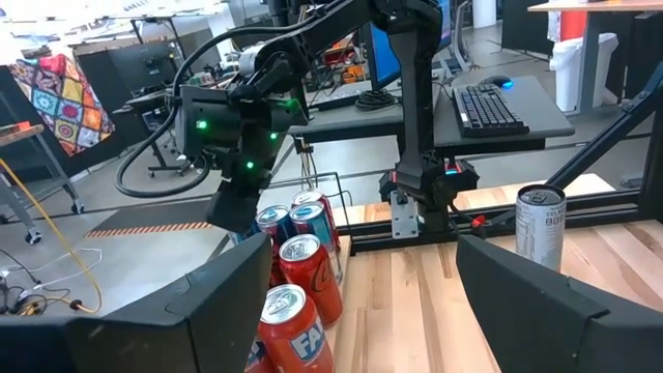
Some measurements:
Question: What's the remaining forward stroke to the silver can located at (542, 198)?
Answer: 306 mm.

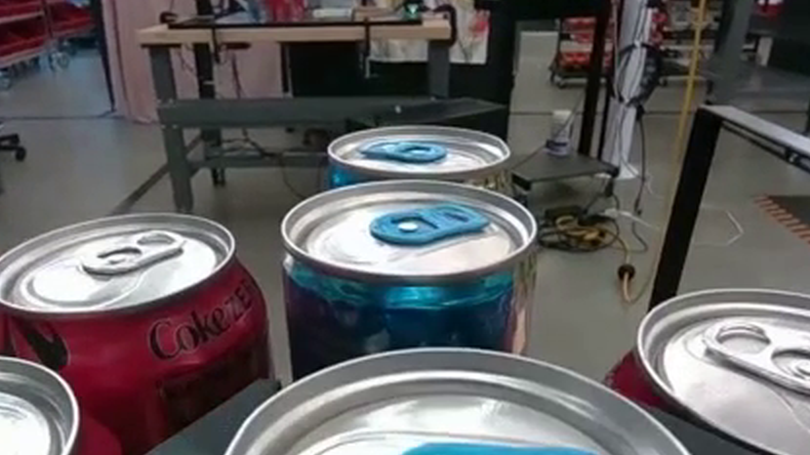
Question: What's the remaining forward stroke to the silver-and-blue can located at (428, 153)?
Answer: 85 mm.

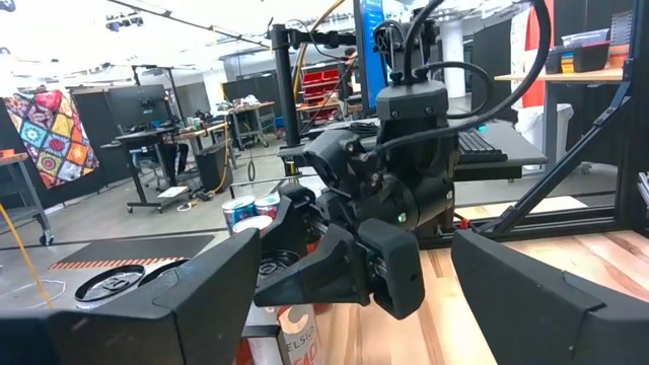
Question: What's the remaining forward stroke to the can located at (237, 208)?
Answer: 360 mm.

